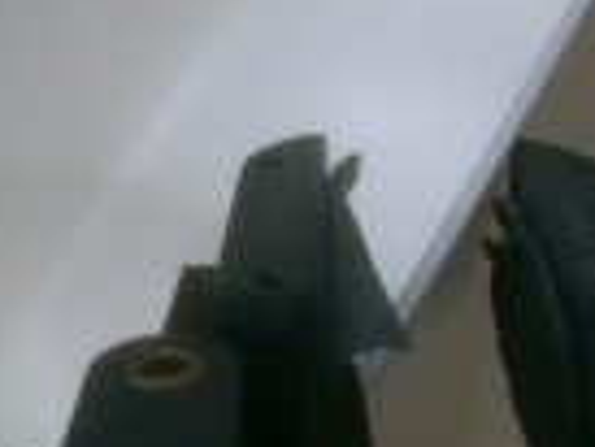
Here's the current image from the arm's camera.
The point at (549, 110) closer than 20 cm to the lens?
Yep
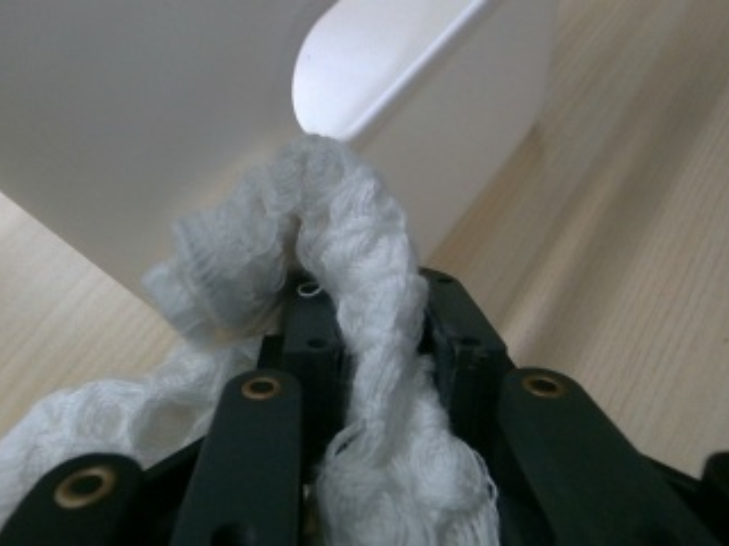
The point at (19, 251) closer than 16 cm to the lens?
Nope
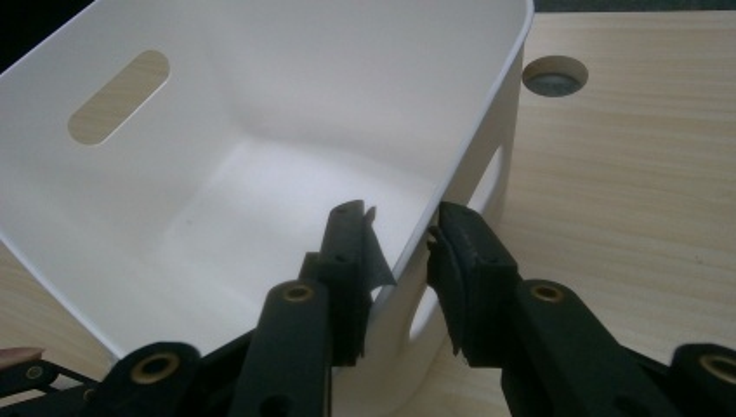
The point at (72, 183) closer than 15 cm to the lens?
Nope
